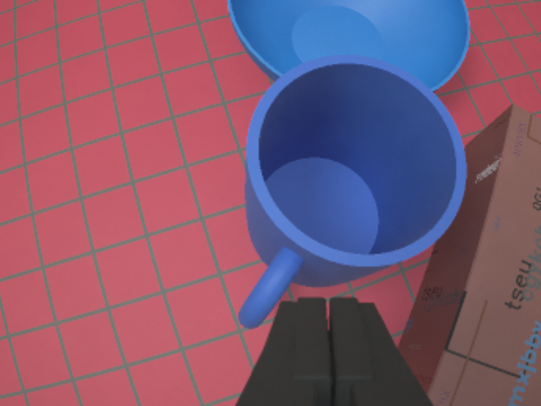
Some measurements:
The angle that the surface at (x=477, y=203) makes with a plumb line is 0 degrees.
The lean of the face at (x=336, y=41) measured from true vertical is 90 degrees.
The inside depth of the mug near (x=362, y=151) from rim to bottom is 9.3 centimetres.
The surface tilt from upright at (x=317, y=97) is 0 degrees.
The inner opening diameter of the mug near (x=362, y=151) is 7.1 centimetres.
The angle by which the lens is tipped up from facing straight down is 16 degrees.
